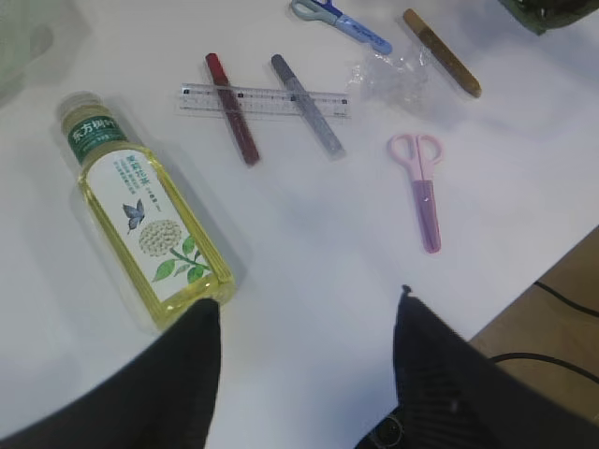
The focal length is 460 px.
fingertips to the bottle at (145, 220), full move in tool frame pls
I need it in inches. left 4.3; down 1.9; forward 7.6
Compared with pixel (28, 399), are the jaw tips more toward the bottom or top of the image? Top.
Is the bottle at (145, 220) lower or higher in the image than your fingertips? Higher.
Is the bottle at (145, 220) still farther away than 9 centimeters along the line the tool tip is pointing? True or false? True.
